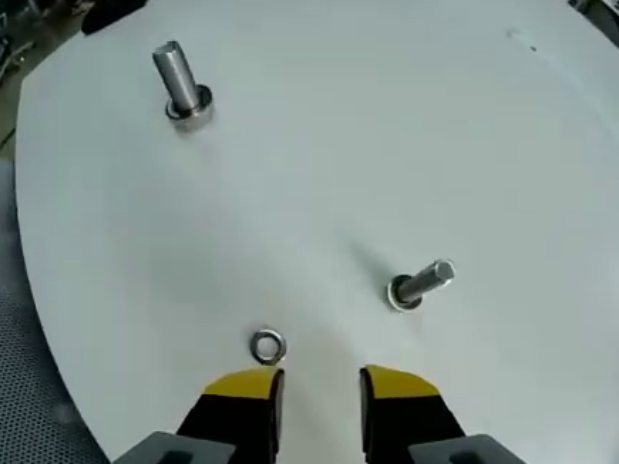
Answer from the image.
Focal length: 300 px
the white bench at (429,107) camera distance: 204 mm.
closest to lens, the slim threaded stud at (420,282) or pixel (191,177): The slim threaded stud at (420,282).
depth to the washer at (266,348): 146 mm.
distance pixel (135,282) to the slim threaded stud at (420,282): 154 mm.
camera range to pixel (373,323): 151 mm.
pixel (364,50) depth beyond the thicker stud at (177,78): 73 mm.
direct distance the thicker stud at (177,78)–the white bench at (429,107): 178 mm.
